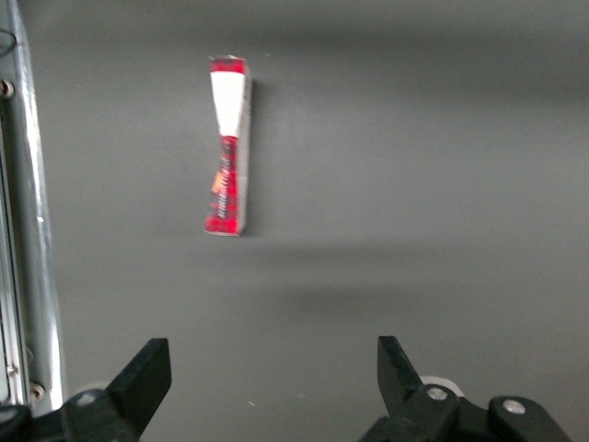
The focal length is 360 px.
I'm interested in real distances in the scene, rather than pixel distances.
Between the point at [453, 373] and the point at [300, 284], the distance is 294 mm.
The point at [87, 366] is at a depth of 584 mm.
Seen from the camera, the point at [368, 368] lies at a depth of 582 mm.
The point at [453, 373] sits 583 mm from the camera.
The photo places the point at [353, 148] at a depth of 532 mm.
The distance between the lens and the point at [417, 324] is 571 mm.
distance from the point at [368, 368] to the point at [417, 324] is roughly 108 mm
